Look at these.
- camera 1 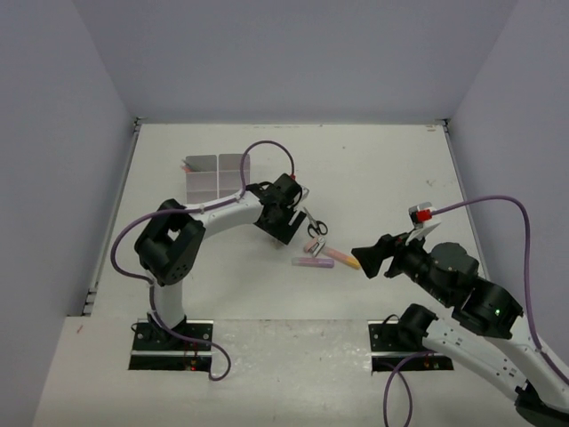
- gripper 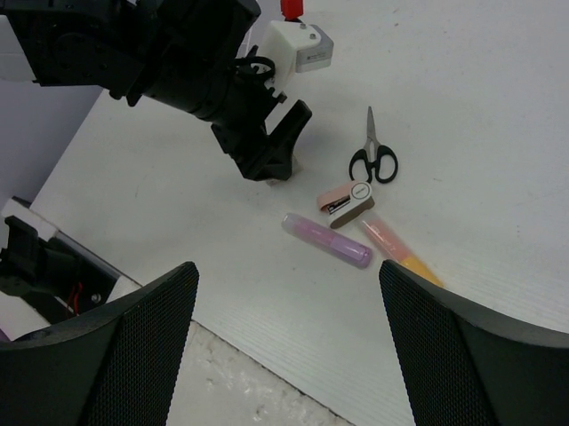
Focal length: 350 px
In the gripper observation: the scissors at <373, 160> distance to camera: 43cm
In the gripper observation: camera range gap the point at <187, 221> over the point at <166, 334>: 40cm
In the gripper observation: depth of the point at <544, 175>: 35cm
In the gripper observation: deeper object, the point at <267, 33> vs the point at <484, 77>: the point at <484, 77>
